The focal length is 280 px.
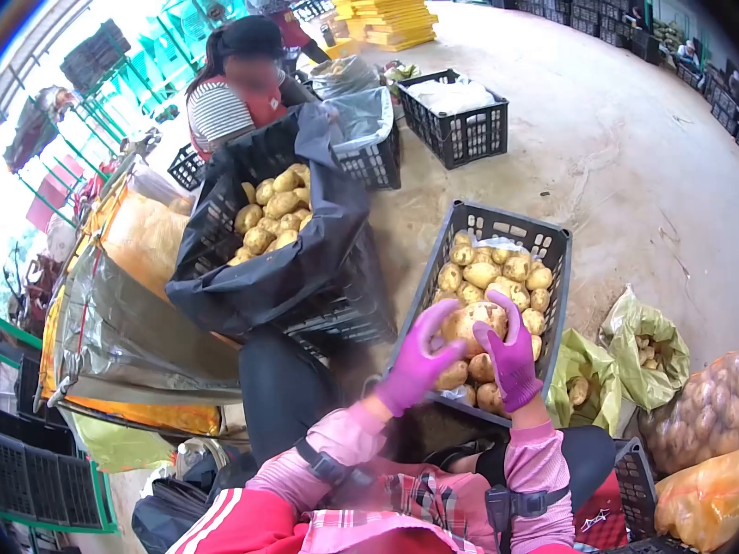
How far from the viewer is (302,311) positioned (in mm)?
613

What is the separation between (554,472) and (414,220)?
930mm

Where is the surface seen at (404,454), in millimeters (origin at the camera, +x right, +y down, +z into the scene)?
(104, 515, 705)

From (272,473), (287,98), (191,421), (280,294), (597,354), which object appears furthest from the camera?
(287,98)

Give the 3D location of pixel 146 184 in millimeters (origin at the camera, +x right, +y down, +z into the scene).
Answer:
(-719, -318, 673)

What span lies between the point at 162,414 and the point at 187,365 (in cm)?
36.2

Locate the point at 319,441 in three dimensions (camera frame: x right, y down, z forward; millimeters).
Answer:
(-66, 216, 326)

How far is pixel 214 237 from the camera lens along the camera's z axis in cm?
60.4

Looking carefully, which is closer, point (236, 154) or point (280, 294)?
point (280, 294)

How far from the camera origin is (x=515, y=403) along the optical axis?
29.8 cm

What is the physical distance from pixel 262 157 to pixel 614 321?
1137 mm

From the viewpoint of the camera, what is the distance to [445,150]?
107.3 cm

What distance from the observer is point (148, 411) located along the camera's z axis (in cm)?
59.4

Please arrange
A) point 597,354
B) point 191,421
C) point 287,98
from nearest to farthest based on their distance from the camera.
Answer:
1. point 597,354
2. point 191,421
3. point 287,98

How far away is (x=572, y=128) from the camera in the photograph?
1.081 metres

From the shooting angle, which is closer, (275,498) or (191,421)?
(275,498)

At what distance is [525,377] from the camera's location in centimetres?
29.1

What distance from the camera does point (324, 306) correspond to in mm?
604

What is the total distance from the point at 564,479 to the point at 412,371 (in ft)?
0.891

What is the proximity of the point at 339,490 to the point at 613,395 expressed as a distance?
2.063 feet

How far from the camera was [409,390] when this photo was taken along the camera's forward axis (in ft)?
1.133

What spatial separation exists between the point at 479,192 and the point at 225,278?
38.17 inches

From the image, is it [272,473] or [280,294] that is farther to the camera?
[280,294]
